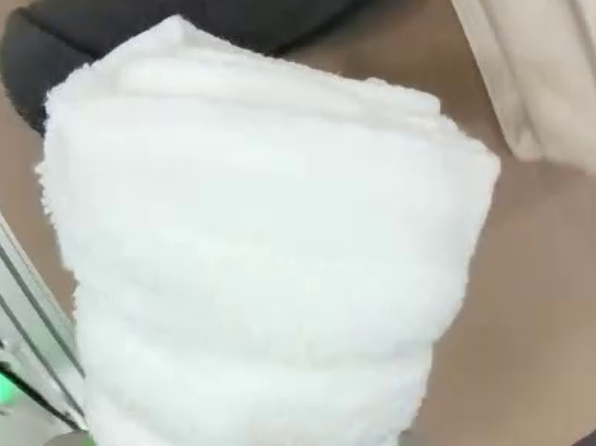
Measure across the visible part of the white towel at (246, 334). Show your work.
Real size ≈ 6.4 cm
Edges: (75, 282), (425, 390)
Size in pixels = √((425 - 75)² + (390 - 282)²) = 366 px
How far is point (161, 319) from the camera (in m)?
0.079
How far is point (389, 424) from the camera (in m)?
0.090
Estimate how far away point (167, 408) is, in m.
0.083
